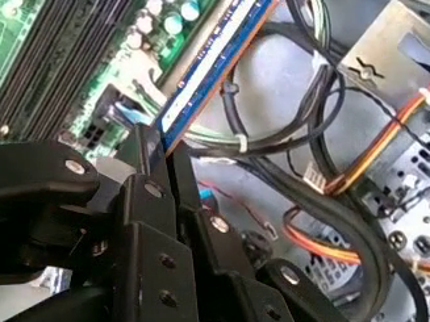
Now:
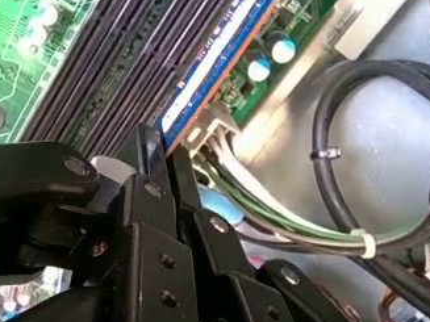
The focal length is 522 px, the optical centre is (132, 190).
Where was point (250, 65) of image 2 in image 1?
[166, 21]
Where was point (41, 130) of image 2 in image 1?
[19, 72]
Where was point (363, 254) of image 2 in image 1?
[239, 149]
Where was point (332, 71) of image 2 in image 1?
hidden
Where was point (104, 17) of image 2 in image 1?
out of view
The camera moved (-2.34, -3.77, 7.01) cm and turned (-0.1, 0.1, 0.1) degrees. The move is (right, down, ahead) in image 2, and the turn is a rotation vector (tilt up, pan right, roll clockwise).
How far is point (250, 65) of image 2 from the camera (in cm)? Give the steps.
In image 1: (166, 21)
Lens distortion: small
Corrected for the turn = (166, 21) rotated by (0.1, -0.1, -0.1) degrees = (165, 20)
Parallax in x = 165 - 250 = -85 px
Pixels from centre = 165 - 132 = 33 px
Depth = (focal length * move right - pixels from centre * move ahead) / parallax = (522 * (-2.34) - 33 * 7.01) / (-85) = (-1221.48 - 231.33) / (-85) = -1452.81 / (-85) = 17.1 cm
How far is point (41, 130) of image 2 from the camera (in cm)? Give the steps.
In image 1: (19, 72)
Lens distortion: small
Corrected for the turn = (19, 72) rotated by (0.1, -0.1, -0.1) degrees = (18, 71)
Parallax in y = 71 - 130 = -59 px
Pixels from centre = 71 - 190 = -119 px
Depth = (focal length * move down - pixels from centre * move ahead) / parallax = (522 * (-3.77) - (-119) * 7.01) / (-59) = (-1967.94 - (-834.19)) / (-59) = -1133.75 / (-59) = 19.2 cm
